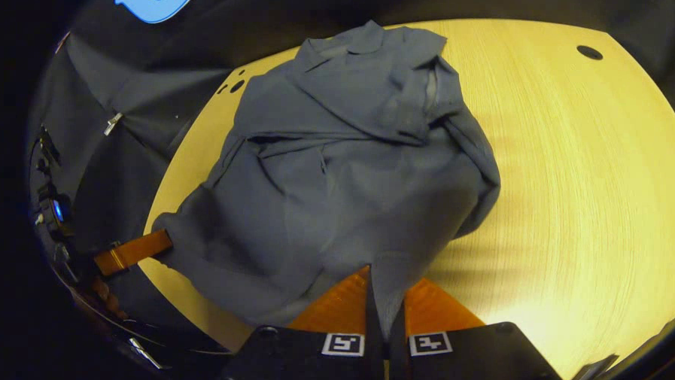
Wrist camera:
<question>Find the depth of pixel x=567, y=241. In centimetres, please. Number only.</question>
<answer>14.2</answer>
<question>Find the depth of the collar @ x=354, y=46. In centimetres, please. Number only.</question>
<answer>42.2</answer>
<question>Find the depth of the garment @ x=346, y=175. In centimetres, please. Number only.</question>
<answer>27.2</answer>
